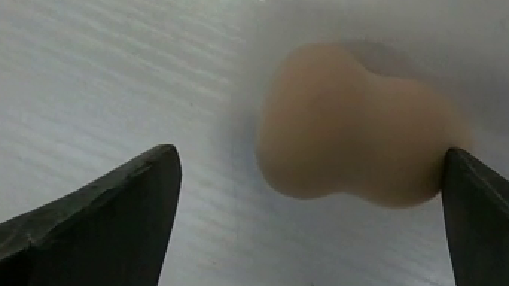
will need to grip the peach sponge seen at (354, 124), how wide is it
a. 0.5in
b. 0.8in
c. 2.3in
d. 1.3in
c. 2.3in
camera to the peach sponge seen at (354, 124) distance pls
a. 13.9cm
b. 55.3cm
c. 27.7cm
a. 13.9cm
